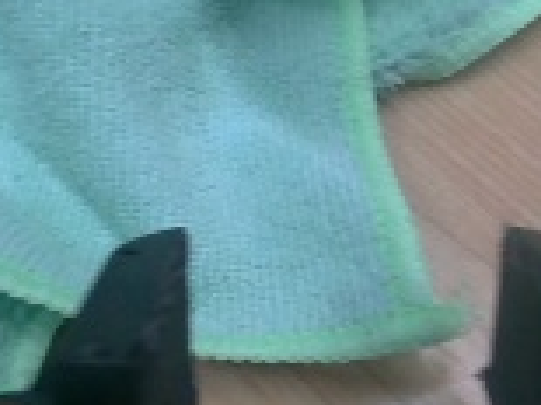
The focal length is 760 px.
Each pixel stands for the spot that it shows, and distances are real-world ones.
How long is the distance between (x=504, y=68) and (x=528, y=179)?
2.8 centimetres

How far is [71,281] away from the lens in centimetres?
12.4

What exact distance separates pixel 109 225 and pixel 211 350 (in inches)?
1.28

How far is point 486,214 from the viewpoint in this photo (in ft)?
0.485

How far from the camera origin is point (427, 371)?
0.439ft

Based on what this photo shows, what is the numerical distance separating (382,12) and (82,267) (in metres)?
0.086

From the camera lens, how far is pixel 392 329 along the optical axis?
131 millimetres

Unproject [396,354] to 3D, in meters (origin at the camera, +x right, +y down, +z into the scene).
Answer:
(0.023, 0.027, 0.135)

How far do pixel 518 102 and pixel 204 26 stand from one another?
0.226 feet

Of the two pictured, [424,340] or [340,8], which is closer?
[424,340]

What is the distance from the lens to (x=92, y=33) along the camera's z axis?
0.525 feet

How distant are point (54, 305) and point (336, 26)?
8.5cm

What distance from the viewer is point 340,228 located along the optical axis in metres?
0.131

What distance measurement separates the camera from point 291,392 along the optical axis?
0.134 m

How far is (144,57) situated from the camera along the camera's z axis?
0.159 m

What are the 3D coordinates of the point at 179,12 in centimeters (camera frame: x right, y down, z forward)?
(-2.0, -4.1, 16.7)

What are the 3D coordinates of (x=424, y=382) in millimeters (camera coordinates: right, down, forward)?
(27, 32, 133)

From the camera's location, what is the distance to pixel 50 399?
0.070 metres

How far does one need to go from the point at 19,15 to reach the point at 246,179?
65 mm

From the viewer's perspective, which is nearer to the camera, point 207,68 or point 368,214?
point 368,214

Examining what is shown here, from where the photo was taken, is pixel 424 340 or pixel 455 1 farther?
pixel 455 1
